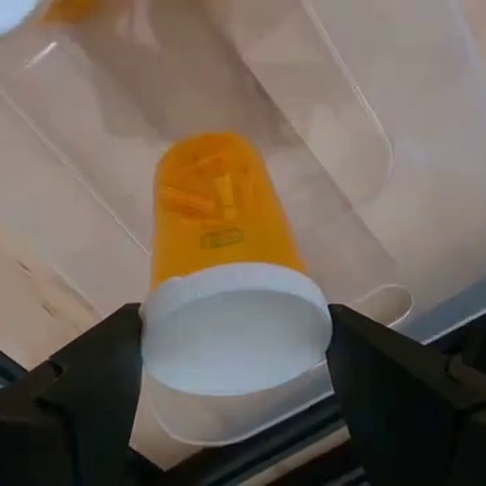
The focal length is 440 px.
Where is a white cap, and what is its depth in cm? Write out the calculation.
Position in the image: (238, 328)
Endpoints: (145, 329), (331, 329)
Size in the image = 331 - 145 = 186 px
Real size ≈ 4.2 cm
Distance = focal length · real size / size in the image = 440 · 4.2 / 186 = 9.9 cm
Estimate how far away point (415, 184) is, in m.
0.202
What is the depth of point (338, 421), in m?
0.262
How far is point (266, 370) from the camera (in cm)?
10.6
